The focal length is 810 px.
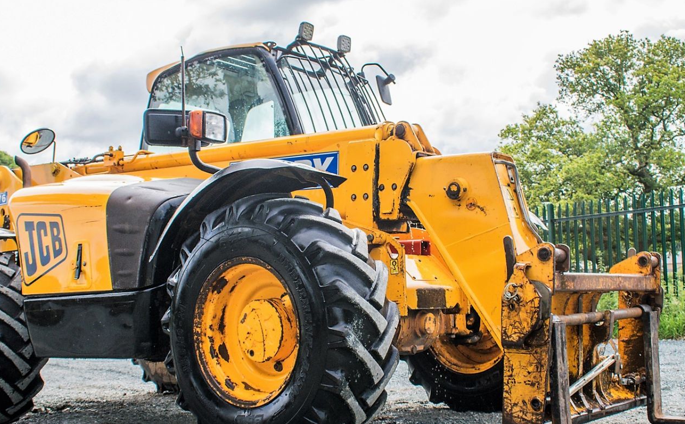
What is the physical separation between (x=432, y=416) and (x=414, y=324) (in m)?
1.20

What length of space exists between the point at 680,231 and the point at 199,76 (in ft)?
29.2

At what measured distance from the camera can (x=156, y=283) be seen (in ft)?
15.5

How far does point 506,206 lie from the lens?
16.1ft

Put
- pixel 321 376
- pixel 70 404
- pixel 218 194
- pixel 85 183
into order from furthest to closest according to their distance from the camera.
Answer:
1. pixel 70 404
2. pixel 85 183
3. pixel 218 194
4. pixel 321 376

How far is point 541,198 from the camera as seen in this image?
30.1 meters

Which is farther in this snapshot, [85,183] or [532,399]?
[85,183]

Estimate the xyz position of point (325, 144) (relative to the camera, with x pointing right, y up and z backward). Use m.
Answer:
(-0.11, 0.44, -5.23)

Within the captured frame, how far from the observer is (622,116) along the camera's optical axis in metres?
31.4

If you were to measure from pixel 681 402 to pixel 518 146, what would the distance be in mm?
27484

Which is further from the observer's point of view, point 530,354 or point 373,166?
point 373,166

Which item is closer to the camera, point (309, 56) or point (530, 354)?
point (530, 354)

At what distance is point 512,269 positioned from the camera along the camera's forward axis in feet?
13.0

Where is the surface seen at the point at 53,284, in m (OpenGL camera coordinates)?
(-1.82, -0.46, -5.20)

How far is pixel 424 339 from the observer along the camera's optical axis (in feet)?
15.5

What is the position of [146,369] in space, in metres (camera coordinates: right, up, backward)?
(-1.68, -1.36, -7.03)

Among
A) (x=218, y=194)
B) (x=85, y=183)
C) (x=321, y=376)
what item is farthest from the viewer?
(x=85, y=183)

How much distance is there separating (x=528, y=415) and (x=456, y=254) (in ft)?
4.41

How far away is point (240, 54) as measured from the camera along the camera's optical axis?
19.0 ft

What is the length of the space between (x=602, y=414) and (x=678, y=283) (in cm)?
830

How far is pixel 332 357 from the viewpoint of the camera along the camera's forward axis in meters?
3.75

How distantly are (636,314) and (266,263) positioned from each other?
2275 mm

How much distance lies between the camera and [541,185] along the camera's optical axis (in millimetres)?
29823
